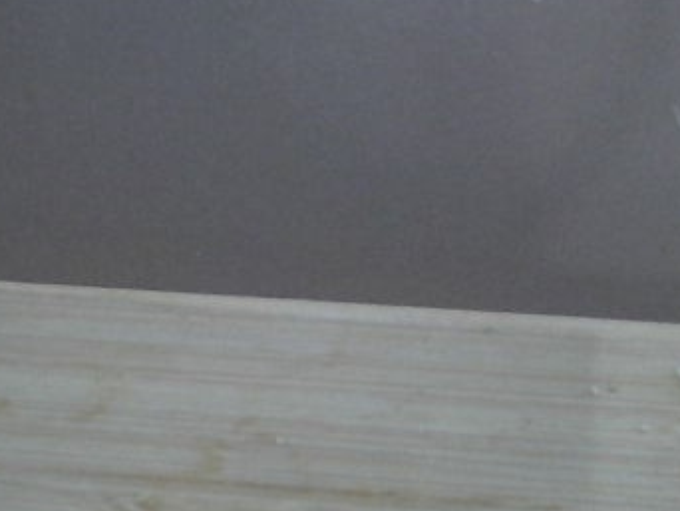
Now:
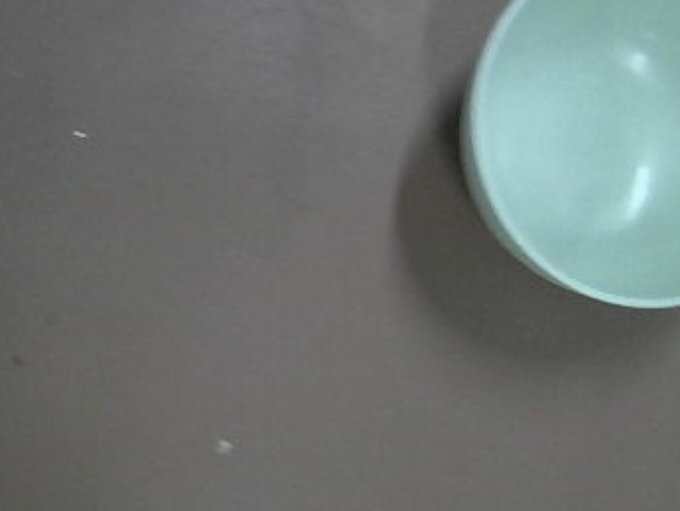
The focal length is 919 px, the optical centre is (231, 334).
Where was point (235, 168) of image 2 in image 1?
out of view
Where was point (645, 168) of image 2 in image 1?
out of view
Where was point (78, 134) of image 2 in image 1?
out of view
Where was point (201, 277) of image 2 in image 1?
out of view
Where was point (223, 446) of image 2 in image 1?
out of view
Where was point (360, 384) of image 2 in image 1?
out of view
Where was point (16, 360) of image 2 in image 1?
out of view
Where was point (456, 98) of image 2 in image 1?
out of view
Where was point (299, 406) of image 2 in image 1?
out of view
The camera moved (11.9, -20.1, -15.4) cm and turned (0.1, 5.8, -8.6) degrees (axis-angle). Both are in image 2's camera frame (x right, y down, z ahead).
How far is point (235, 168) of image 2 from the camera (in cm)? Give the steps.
In image 1: out of view, so can't triangulate
Depth: about 37.1 cm
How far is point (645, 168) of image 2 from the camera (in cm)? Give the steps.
In image 1: out of view, so can't triangulate
Depth: about 38.2 cm
